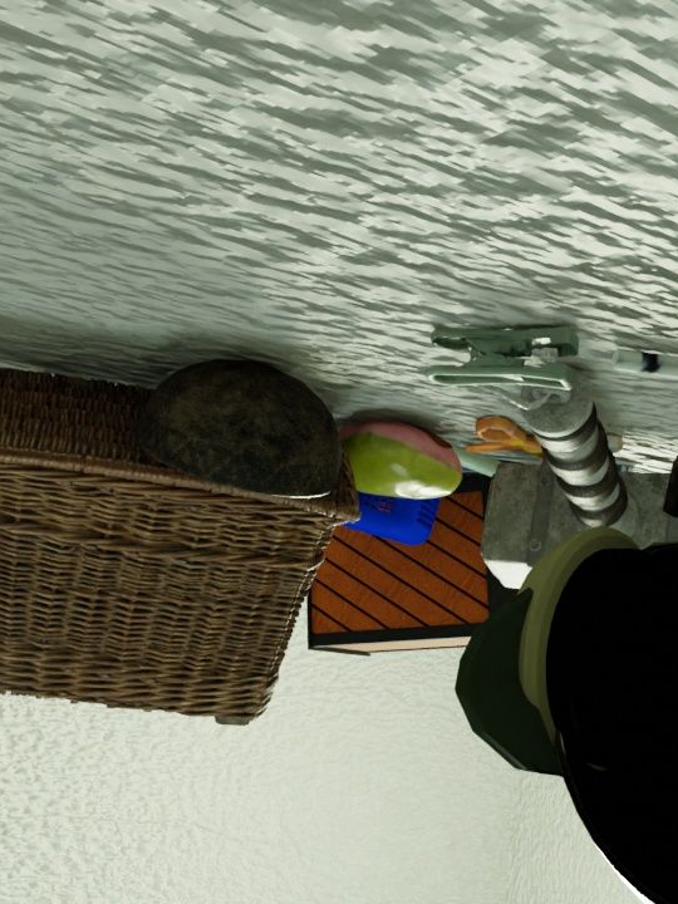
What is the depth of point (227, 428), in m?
0.640
